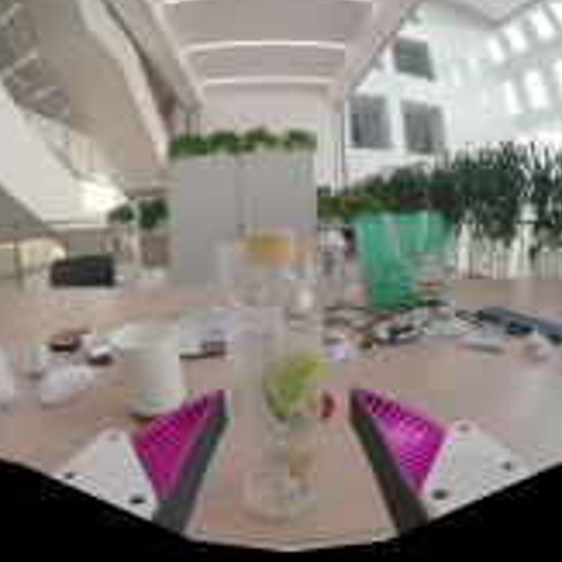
1. Where in the image can you see a lime-slice label?
<284, 377>
2. Locate the small white cylindrical cup with one point.
<153, 370>
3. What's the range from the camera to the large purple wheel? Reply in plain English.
I'd need a view that shows the large purple wheel, and this one doesn't.
4. Locate the green bag with one point.
<405, 253>
5. Check which of the point at <232, 25> and the point at <274, 291> is farther from the camera. Reply in plain English.
Of the pair the point at <232, 25> and the point at <274, 291>, the one farther out is the point at <232, 25>.
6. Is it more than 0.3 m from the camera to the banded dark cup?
There isn't a banded dark cup in this view.
